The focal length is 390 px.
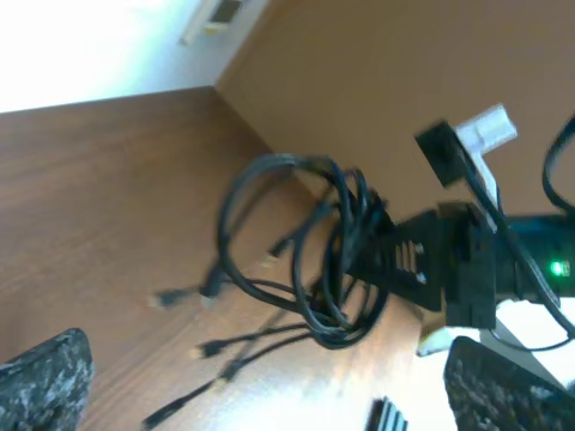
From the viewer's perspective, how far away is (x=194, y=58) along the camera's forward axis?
0.836 metres

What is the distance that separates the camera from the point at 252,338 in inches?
23.55

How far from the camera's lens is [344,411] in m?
0.629

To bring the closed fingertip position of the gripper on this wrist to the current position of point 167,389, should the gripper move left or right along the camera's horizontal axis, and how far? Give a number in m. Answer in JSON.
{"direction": "left", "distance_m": 0.143}

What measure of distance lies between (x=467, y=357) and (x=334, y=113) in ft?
2.862

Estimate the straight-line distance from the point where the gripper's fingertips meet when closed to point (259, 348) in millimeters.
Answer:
529

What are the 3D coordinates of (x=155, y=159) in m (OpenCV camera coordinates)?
(-0.240, -0.101, 0.696)

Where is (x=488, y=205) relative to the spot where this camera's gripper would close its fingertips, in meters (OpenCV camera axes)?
(0.131, -0.040, 0.155)

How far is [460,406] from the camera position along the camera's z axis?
0.092 meters

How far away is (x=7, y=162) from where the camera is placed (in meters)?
0.510

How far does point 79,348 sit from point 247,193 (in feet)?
2.415

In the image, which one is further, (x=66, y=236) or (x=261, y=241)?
(x=261, y=241)

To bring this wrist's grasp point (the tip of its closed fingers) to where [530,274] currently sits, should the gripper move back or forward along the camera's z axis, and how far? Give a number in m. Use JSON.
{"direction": "forward", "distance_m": 0.144}

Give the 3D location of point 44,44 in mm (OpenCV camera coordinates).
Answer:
(-332, -234, 518)

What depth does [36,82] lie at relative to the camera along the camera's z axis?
556 millimetres

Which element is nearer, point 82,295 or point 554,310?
point 554,310

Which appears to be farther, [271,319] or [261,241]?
[261,241]

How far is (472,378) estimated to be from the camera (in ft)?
0.284

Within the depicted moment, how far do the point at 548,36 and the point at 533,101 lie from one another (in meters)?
0.113

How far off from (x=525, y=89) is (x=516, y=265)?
655 mm

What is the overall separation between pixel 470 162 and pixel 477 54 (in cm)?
63.9

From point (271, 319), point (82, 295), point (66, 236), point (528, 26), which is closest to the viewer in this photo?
point (82, 295)

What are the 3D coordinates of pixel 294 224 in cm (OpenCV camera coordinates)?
(1.4, 2.0, 85.8)

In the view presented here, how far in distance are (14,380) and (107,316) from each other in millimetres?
454

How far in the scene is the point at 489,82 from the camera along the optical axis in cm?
77.2

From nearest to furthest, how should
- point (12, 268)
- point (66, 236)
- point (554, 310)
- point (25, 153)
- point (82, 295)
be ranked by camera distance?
point (554, 310), point (12, 268), point (82, 295), point (66, 236), point (25, 153)

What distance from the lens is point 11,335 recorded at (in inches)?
15.56
